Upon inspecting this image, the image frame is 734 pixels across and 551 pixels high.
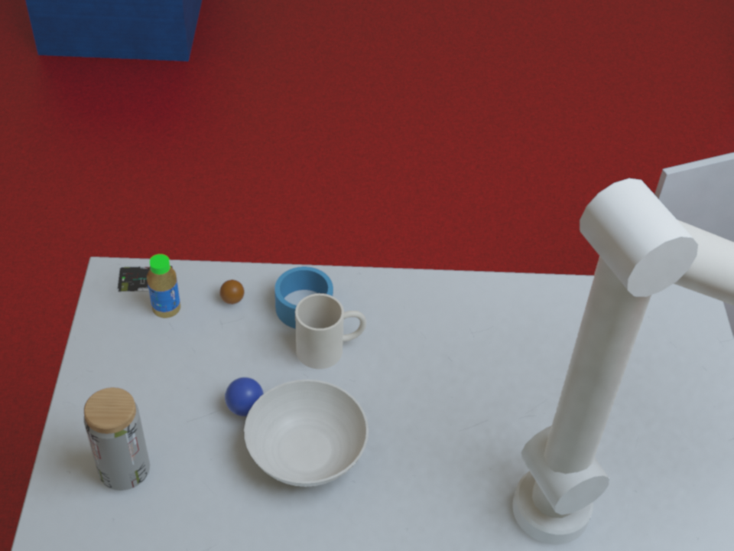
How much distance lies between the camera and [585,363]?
1.153 m

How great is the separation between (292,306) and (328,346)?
0.325ft

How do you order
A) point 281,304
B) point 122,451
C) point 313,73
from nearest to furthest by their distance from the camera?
point 122,451
point 281,304
point 313,73

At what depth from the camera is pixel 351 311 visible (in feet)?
5.101

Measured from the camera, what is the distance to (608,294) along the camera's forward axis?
3.491 ft

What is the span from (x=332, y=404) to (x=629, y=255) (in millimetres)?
627

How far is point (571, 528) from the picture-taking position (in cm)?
137.6

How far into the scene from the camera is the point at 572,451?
4.160 feet

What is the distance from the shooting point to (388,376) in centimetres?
157.8

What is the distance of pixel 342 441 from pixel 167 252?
1392mm

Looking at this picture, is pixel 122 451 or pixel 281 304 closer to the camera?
pixel 122 451

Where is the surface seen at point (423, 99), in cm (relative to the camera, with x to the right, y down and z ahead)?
(17.5, -54.9, 323.5)

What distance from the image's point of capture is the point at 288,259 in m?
2.750

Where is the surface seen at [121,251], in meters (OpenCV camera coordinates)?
(-0.650, -0.064, 2.745)

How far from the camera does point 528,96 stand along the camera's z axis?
326.7 cm

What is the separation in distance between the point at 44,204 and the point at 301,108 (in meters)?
0.823

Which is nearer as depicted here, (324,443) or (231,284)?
(324,443)
